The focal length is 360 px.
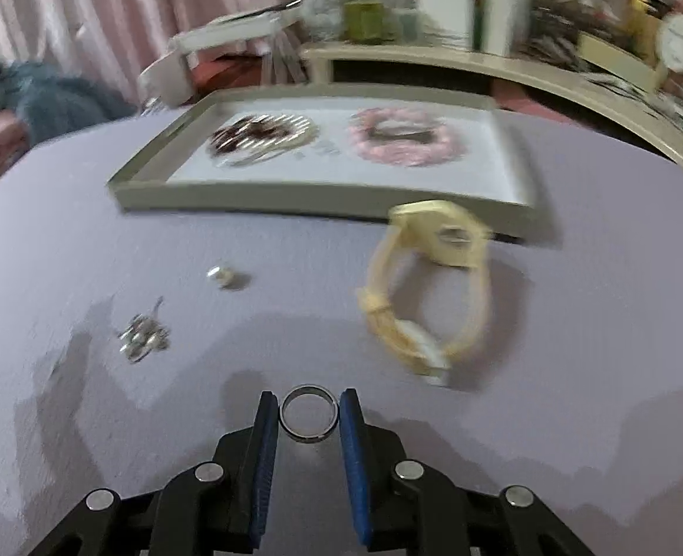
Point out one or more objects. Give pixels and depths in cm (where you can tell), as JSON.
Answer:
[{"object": "dark beaded bracelet", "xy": [260, 132]}, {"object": "lavender bench", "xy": [16, 459], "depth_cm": 11.7}, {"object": "pink bracelet", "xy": [399, 143]}, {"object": "plain silver ring", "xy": [309, 415]}, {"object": "cream wristwatch", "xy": [428, 306], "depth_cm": 17.5}, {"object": "shallow grey tray", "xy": [310, 196], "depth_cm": 21.2}]

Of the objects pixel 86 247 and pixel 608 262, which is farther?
pixel 86 247

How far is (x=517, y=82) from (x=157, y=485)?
2.539ft

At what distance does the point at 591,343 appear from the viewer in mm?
154

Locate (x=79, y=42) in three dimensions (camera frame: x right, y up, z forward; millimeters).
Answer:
(-869, 861, 817)

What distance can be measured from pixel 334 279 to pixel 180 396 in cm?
9.6

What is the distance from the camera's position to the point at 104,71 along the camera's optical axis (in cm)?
90.3

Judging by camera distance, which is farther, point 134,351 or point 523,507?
point 134,351

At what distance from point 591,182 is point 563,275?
0.463ft

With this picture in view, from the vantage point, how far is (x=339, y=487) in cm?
11.9

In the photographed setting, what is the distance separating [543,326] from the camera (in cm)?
16.4

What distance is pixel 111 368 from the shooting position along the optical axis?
157 millimetres

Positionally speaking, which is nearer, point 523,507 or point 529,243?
point 523,507

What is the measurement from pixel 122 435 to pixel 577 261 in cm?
26.8

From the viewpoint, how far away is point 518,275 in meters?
0.186

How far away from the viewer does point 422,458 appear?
126 millimetres

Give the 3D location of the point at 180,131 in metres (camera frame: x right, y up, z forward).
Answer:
(-0.154, 0.147, 0.313)

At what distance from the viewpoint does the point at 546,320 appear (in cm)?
16.6
